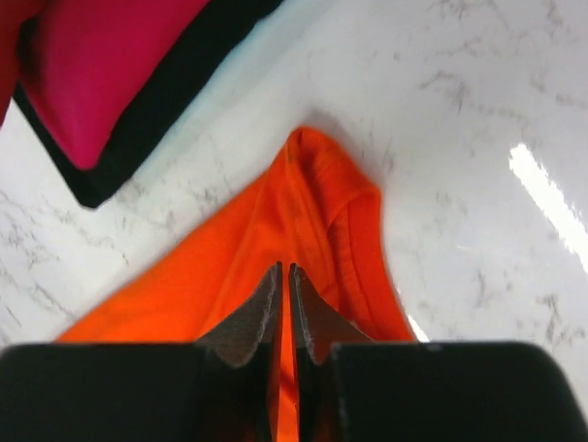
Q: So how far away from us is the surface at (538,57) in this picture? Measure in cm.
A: roughly 14.7 cm
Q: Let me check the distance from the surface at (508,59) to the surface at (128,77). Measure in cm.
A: roughly 16.1 cm
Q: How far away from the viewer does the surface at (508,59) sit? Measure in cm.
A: roughly 15.1 cm
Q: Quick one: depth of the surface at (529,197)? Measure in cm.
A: roughly 16.1 cm
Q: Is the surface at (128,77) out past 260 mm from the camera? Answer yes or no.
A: no
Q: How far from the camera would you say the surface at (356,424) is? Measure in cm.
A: roughly 3.0 cm
